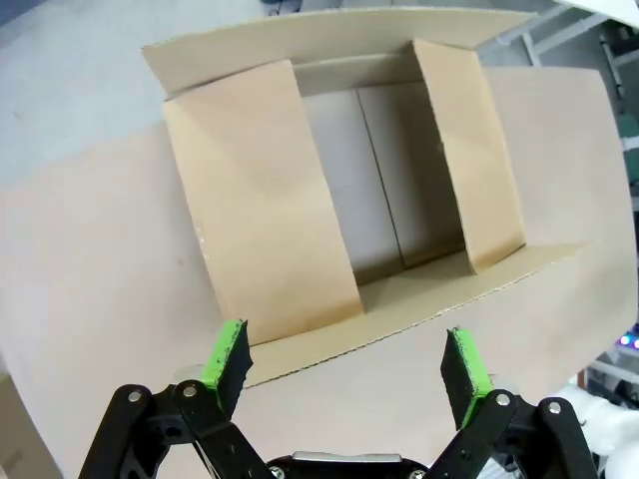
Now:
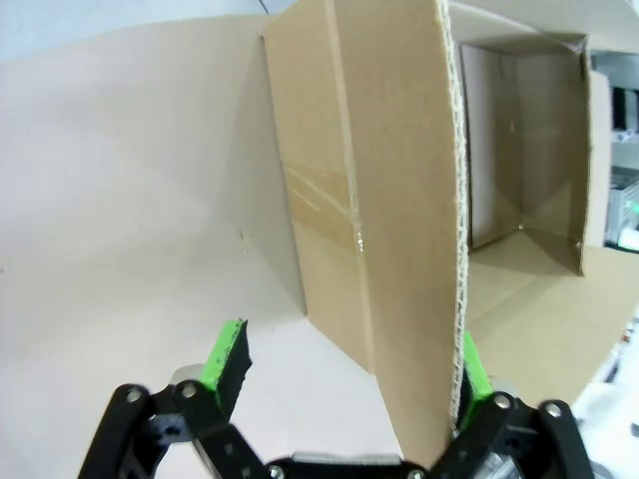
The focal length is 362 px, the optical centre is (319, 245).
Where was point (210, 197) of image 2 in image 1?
[156, 236]
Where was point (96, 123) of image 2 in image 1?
[90, 196]
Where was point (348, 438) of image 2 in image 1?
[298, 439]
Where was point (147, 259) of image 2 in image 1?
[122, 276]
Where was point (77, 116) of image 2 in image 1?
[80, 193]
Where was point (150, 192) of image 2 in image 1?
[121, 234]
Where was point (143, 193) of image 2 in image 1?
[118, 235]
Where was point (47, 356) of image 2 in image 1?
[66, 335]
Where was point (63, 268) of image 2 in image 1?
[76, 280]
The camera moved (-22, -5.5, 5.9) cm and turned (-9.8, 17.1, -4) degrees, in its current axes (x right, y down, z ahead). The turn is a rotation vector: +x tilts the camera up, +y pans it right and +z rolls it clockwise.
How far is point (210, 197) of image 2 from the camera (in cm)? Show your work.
In image 1: (156, 236)
Lens distortion: too large to triangulate
Depth ~ 26.3 cm
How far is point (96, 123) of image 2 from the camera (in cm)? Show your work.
In image 1: (90, 196)
Lens distortion: too large to triangulate
Depth ~ 20.8 cm
